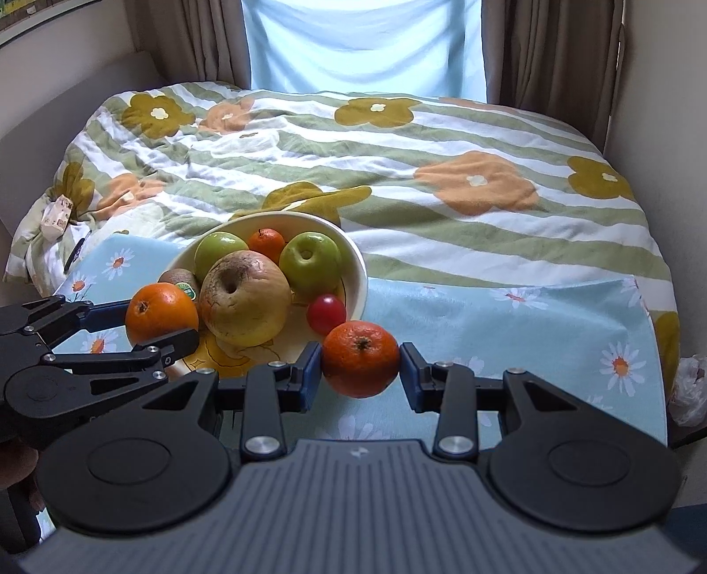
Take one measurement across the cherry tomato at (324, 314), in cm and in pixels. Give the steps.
Actual span ≈ 3.0 cm
Opposite edges: (309, 325), (342, 302)
Span in pixels = √((342 - 309)² + (325 - 302)²) = 40 px
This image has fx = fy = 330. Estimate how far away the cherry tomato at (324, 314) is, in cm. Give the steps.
Depth = focal length · actual span / span in pixels = 330 · 3.0 / 40 = 24.8 cm
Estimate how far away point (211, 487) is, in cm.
4.2
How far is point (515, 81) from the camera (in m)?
1.05
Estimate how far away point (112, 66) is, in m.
0.96
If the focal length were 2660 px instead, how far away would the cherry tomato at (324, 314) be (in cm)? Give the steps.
Depth = focal length · actual span / span in pixels = 2660 · 3.0 / 40 = 199.5 cm
